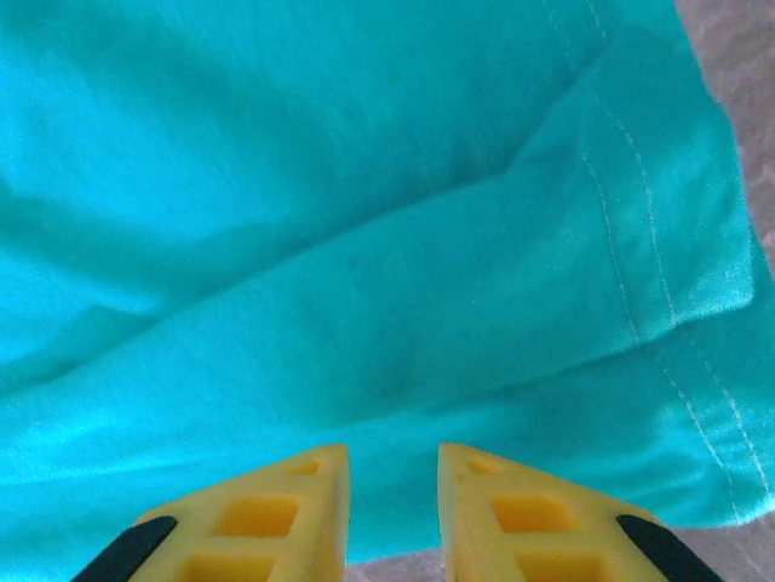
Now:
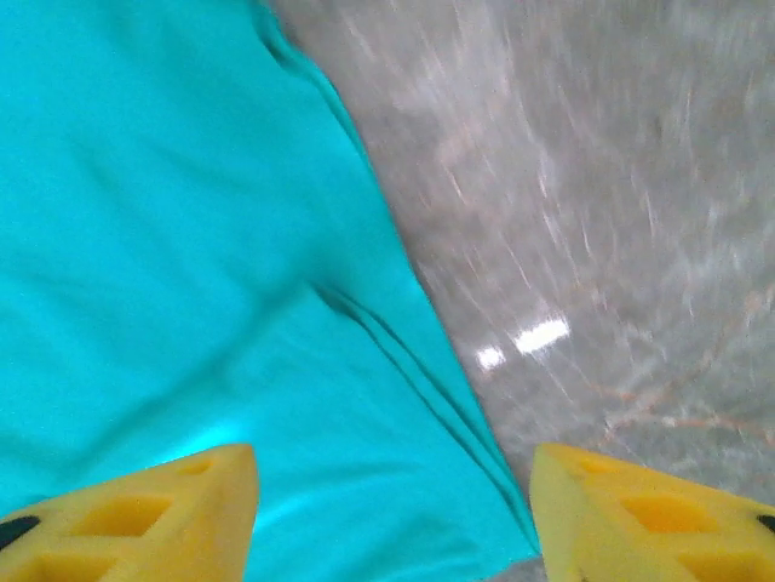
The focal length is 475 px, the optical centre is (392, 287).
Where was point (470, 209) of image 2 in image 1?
out of view
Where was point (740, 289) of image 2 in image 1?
out of view
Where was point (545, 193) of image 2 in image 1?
out of view
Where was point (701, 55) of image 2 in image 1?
out of view
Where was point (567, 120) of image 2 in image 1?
out of view
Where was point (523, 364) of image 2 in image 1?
out of view
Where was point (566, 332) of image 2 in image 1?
out of view
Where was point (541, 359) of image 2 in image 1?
out of view
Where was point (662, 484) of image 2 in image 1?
on the gripper
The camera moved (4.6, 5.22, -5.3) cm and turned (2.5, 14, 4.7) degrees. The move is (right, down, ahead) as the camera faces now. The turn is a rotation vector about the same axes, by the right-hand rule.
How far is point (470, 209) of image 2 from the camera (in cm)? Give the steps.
Same point in image 1: out of view, so can't triangulate
Depth by eye ≈ 16.8 cm
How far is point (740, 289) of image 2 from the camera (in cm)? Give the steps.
Same point in image 1: out of view, so can't triangulate
Depth by eye ≈ 17.6 cm
